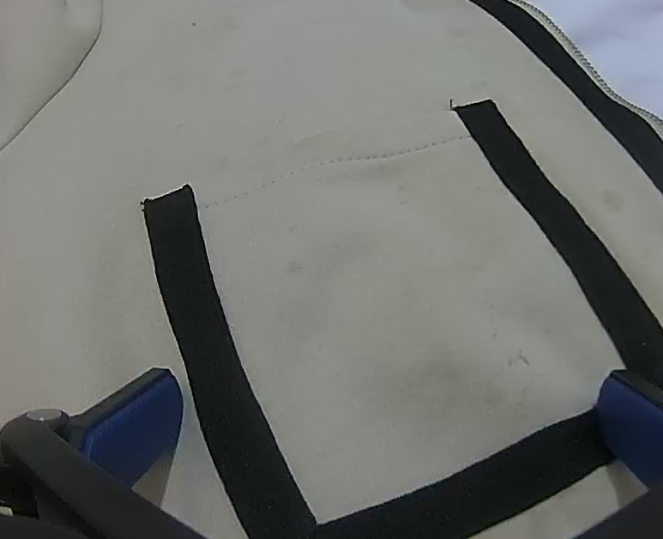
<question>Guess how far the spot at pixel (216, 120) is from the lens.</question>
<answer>20.5 cm</answer>
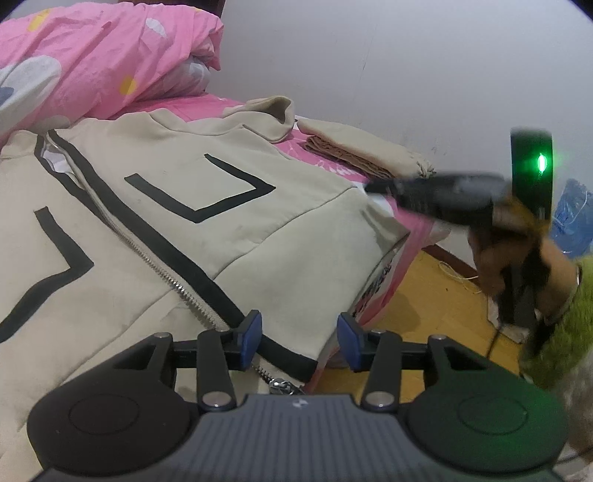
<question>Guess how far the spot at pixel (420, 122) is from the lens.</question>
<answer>112.0 cm</answer>
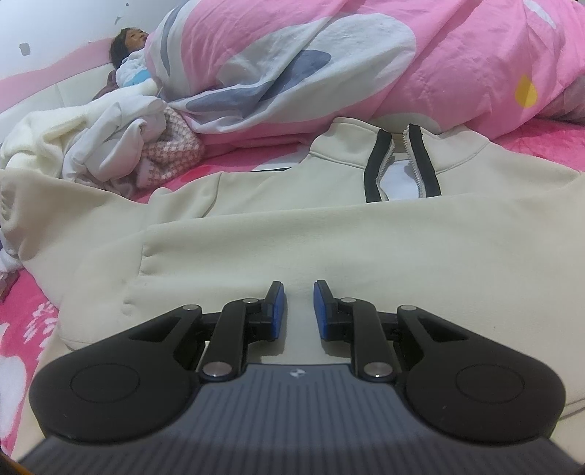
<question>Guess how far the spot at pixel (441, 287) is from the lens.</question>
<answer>12.1 cm</answer>
